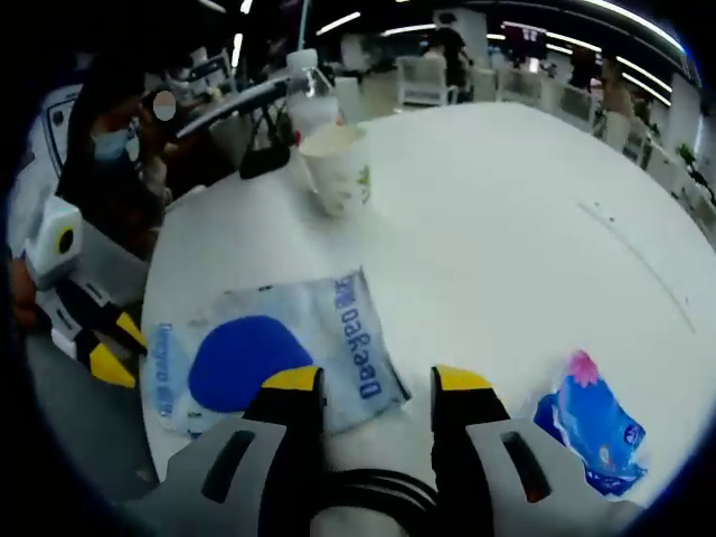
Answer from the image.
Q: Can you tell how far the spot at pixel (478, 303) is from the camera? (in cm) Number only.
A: 15.9
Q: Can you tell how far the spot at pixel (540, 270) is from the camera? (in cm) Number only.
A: 16.7
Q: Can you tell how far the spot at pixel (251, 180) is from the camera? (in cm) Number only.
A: 35.2
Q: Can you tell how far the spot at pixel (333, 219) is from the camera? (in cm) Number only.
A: 24.3
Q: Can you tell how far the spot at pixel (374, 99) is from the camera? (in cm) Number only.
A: 288.4
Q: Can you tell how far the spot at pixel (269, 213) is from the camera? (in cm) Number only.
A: 27.2
